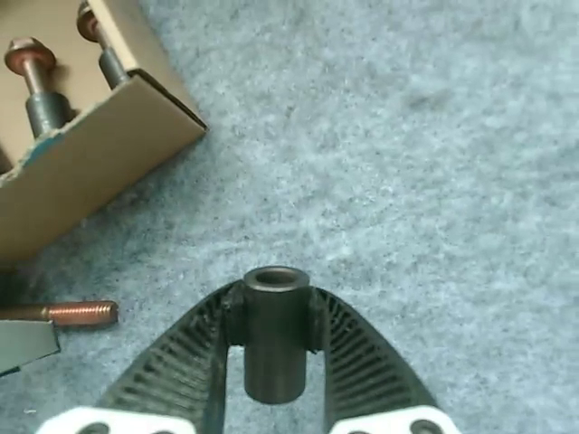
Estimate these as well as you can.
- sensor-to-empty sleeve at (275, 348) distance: 112 millimetres.
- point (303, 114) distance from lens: 167 millimetres.
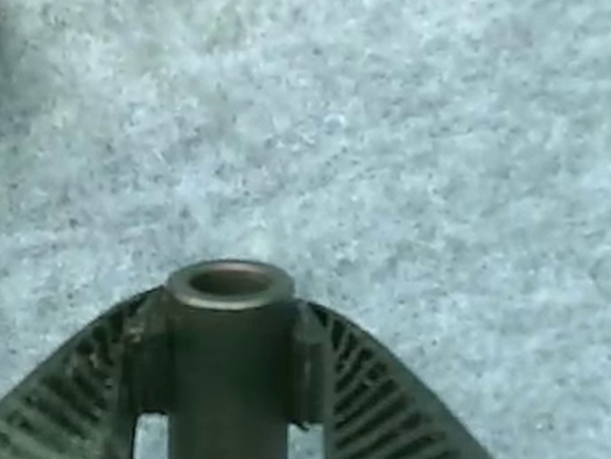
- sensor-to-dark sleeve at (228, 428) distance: 116 millimetres.
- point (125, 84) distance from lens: 163 millimetres.
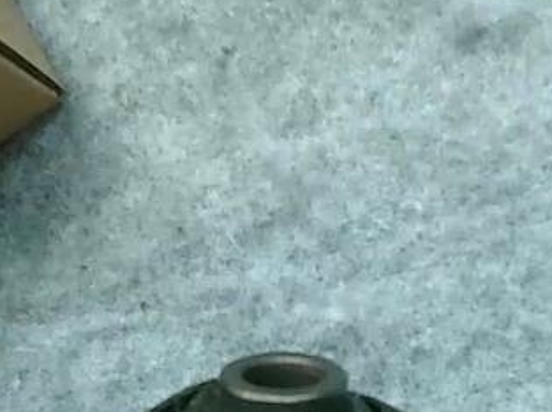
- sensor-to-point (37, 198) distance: 177 millimetres.
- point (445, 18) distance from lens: 160 millimetres.
